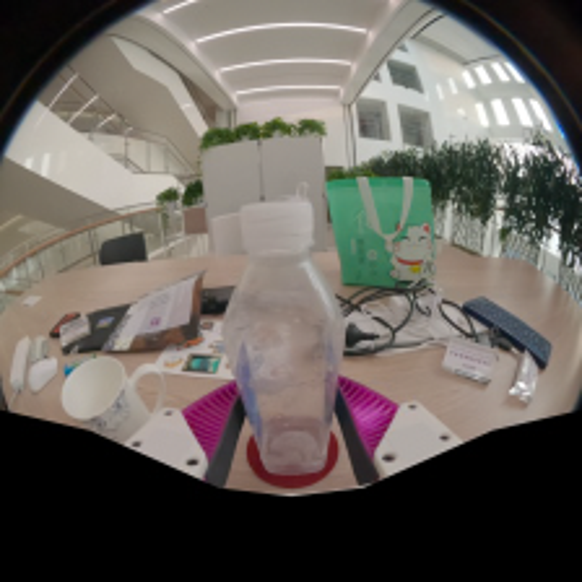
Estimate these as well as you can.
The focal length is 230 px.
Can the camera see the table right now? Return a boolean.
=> true
